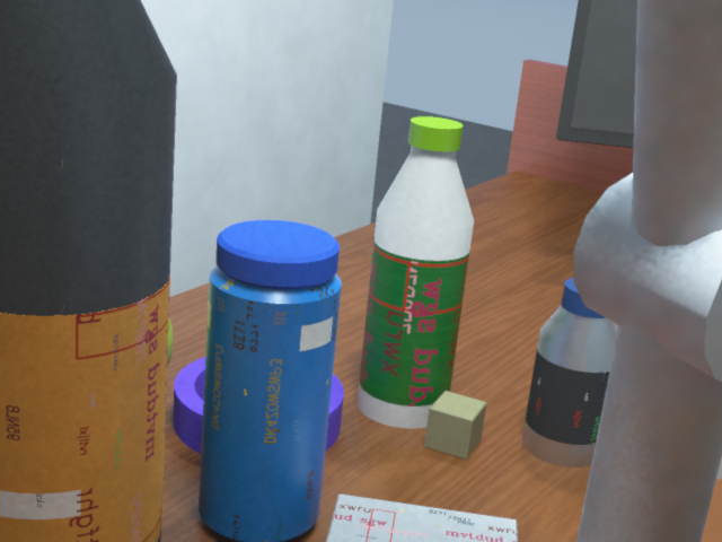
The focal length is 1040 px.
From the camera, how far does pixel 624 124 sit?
2.731 ft

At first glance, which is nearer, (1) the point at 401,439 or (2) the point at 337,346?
(1) the point at 401,439

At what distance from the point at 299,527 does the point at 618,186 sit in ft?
0.825

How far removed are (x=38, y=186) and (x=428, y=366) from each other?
1.057 feet

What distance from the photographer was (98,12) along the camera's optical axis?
1.121ft

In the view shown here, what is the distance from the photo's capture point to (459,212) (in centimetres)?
59.3

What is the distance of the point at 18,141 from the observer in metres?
0.335

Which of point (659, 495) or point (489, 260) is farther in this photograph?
point (489, 260)

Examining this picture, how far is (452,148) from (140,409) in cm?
26.5

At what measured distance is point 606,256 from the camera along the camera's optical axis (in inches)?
12.99

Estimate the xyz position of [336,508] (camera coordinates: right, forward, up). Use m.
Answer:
(-0.012, 0.494, -0.113)

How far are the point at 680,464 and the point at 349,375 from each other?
1.222ft

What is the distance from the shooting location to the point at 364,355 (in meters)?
0.633

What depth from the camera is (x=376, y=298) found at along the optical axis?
0.614 m

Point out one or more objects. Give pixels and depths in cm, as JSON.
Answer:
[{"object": "jar", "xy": [267, 379], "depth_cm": 46.7}, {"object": "bottle", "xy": [416, 280], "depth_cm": 59.5}, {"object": "cube", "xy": [455, 425], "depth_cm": 59.5}]

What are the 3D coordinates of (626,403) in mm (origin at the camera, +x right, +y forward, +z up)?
(86, 336, -43)

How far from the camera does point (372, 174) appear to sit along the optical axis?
1.399 metres
